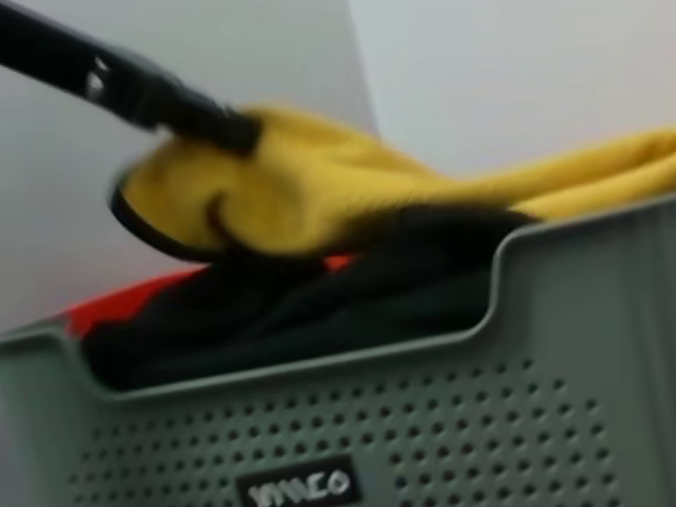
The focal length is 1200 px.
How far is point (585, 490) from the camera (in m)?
0.481
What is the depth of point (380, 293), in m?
0.521
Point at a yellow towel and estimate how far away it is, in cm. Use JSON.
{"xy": [319, 185], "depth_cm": 54.6}
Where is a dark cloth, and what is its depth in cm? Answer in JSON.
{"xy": [251, 313], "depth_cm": 54.9}
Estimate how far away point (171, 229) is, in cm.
58.5
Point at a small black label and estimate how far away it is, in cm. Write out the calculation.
Pixel: (323, 484)
Opposite edges: (240, 500), (355, 478)
Span in the image = sqrt((355 - 240)^2 + (500 - 478)^2) = 117 px
Actual span: about 5.4 cm
Depth = focal length * actual span / span in the image = 1200 * 5.4 / 117 = 55.4 cm
